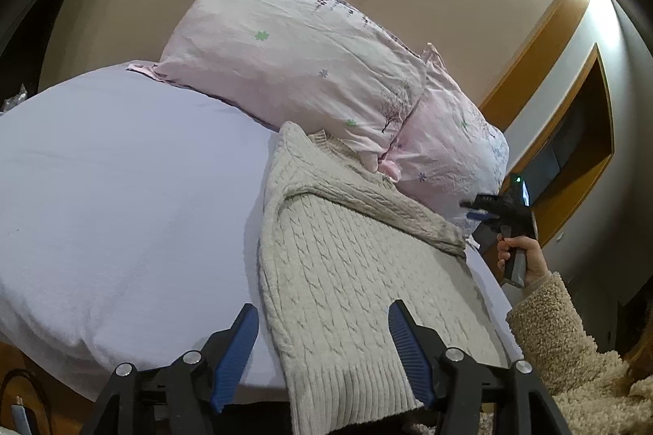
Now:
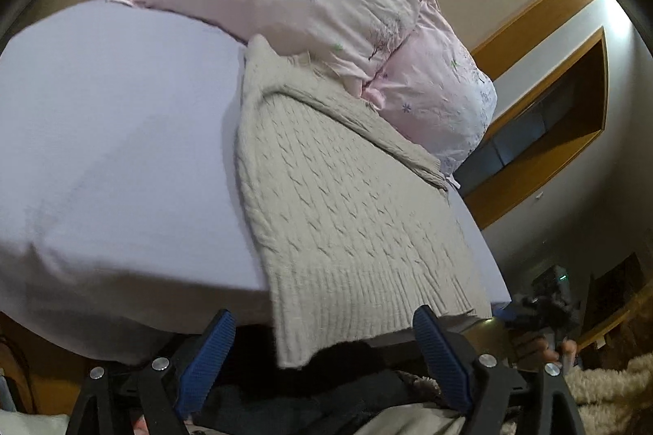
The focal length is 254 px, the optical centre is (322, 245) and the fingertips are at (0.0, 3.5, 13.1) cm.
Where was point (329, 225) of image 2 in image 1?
[341, 324]
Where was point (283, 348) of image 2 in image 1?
[298, 432]
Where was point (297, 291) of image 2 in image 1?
[311, 388]
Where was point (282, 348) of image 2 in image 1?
[297, 432]
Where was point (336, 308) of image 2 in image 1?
[346, 396]
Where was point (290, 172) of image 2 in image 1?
[307, 275]
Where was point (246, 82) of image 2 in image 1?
[269, 183]
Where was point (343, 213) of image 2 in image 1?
[356, 310]
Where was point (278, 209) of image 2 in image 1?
[295, 316]
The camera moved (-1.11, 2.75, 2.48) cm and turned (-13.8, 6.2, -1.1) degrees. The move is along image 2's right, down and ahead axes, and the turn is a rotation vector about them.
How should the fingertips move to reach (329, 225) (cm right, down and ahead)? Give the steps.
Match in image 1: (341, 324)
Lens distortion: too large to triangulate
Estimated depth ≈ 17.1 cm
Right of the camera = (x − centre x) × depth / focal length = (329 − 322) × 17.1 / 254 = 0.5 cm
Down from the camera = (y − centre y) × depth / focal length = (225 − 245) × 17.1 / 254 = -1.3 cm
From the fingertips = (right, down, depth) − fingertips = (0.5, -1.3, 17.1) − (0.0, 3.5, 13.1) = (0.5, -4.8, 4.0) cm
If I closed now, would that point be between the fingertips? no
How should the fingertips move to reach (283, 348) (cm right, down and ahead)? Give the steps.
Match in image 1: (298, 432)
Lens distortion: too large to triangulate
Estimated depth ≈ 11.6 cm
Right of the camera ≈ -1.9 cm
Down from the camera ≈ 5.1 cm
From the fingertips = (right, down, depth) − fingertips = (-1.9, 5.1, 11.6) − (0.0, 3.5, 13.1) = (-1.9, 1.6, -1.5) cm
If I closed now, would that point be between the fingertips? maybe
